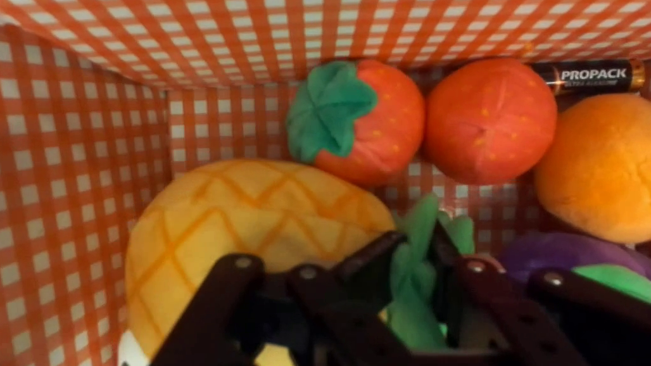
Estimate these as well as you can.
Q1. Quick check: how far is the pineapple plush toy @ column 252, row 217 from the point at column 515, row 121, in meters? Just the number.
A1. 0.11

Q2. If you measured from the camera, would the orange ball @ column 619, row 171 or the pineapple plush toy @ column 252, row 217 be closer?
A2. pineapple plush toy

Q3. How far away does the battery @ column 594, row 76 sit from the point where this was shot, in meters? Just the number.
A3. 0.20

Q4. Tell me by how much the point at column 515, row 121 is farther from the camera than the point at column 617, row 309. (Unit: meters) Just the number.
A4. 0.07

